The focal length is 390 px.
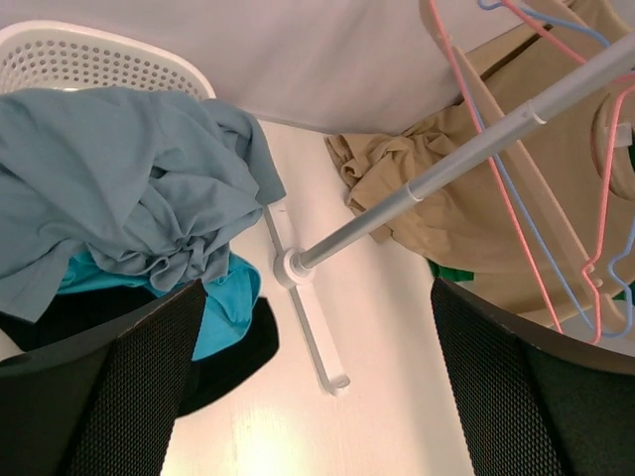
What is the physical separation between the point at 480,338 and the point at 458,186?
682mm

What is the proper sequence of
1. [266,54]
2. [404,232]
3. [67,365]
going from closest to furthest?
1. [67,365]
2. [266,54]
3. [404,232]

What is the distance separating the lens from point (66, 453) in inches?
2.82

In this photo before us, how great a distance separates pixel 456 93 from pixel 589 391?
75.4cm

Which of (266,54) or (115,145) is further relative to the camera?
(266,54)

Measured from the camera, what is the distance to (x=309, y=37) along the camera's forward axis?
534mm

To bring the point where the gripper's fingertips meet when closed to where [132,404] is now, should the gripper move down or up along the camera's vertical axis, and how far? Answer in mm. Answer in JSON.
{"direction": "down", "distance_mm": 22}

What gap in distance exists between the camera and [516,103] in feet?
2.086

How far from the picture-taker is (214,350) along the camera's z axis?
381 mm

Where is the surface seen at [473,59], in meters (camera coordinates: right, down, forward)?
(0.248, -0.294, 0.624)

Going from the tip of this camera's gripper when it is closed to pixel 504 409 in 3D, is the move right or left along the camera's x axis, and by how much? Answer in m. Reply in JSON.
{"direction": "right", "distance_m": 0.046}

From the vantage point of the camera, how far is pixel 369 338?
23.80 inches

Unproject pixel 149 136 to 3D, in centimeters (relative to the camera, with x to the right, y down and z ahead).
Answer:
(-15.5, -9.4, 34.7)

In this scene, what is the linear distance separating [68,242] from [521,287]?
0.626 meters

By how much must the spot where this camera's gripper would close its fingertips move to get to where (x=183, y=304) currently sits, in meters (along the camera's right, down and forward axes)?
(-0.044, 0.003, -0.022)

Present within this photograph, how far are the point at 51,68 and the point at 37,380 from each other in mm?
542

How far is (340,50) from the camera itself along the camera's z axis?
0.566 m

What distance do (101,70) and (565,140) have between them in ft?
2.143

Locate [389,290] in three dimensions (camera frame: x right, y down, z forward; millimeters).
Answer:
(117, 84, 662)

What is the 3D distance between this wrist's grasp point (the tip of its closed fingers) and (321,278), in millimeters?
452

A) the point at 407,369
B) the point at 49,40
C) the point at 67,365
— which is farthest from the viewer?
the point at 407,369

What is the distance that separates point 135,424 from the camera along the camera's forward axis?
0.095 metres

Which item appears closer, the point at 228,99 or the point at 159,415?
the point at 159,415

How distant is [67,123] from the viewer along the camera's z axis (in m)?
0.311

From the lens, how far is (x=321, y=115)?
70.4cm

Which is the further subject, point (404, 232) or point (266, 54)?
point (404, 232)

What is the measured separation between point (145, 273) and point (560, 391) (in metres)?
0.367
